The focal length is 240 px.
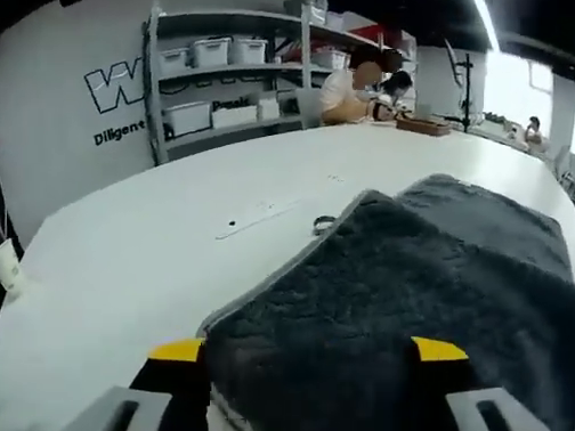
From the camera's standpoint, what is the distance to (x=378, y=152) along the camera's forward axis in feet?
2.23

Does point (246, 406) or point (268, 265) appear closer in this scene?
point (246, 406)

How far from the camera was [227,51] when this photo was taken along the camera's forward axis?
1789mm

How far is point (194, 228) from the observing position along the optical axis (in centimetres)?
32.8

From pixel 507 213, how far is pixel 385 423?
42.5cm

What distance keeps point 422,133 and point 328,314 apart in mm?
1287

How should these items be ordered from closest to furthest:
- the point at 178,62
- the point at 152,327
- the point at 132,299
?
the point at 152,327
the point at 132,299
the point at 178,62

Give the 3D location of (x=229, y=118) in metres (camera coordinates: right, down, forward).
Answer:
(-0.565, -0.946, 2.160)

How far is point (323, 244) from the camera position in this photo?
234 millimetres

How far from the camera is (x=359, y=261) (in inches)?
8.71

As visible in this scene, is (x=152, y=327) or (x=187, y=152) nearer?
(x=152, y=327)

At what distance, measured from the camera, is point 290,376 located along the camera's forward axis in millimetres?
129

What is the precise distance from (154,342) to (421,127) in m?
1.40

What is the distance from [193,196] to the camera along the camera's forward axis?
443mm

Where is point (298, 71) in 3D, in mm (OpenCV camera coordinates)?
(88, -1576, 2290)

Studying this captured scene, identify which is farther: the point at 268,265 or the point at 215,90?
the point at 215,90

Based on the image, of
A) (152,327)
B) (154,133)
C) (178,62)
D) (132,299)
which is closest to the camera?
(152,327)

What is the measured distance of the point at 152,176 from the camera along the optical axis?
0.64 metres

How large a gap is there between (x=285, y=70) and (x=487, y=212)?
2521mm

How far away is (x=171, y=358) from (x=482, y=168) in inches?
33.55

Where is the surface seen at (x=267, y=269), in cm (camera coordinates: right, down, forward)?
(-2.0, 5.4, 23.8)

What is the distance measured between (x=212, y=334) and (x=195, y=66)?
207.1 centimetres

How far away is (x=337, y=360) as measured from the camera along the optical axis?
0.14m
